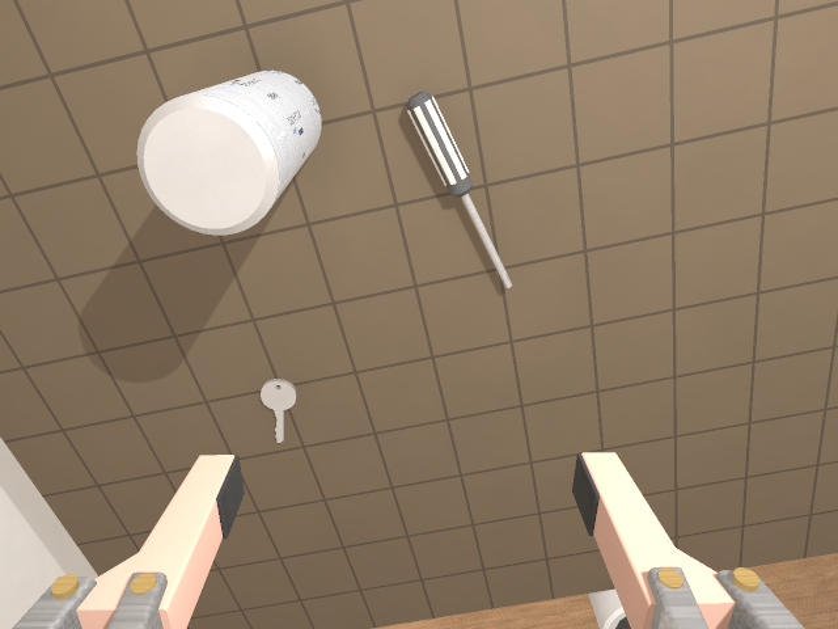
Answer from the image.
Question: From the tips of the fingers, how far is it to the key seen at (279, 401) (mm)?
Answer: 284mm

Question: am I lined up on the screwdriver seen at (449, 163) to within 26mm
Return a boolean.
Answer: False

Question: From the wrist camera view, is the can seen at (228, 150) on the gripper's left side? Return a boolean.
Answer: True

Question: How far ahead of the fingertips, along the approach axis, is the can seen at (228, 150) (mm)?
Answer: 93mm

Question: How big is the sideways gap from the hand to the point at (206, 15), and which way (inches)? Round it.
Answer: Left 4in

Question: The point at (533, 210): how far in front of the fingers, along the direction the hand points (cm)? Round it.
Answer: 23cm

